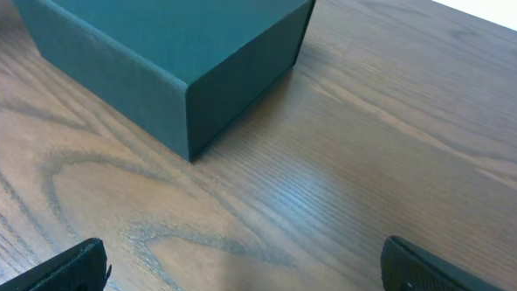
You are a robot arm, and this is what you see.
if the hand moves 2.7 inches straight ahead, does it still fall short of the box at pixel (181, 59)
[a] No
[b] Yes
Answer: b
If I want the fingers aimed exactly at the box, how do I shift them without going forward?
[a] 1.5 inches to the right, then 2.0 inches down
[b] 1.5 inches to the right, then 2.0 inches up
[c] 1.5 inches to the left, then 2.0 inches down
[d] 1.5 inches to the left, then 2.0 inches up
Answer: d
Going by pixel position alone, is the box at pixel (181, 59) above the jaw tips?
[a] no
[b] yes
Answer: b
